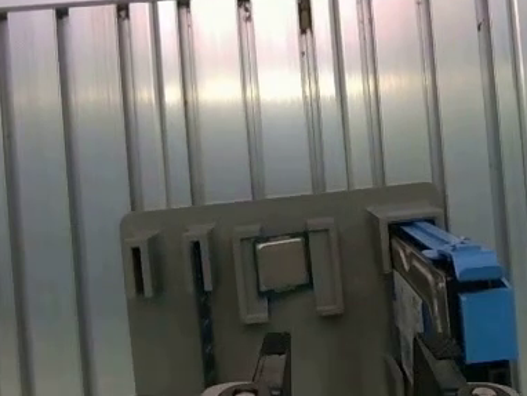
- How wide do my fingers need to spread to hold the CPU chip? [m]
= 0.031
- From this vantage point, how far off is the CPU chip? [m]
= 0.343
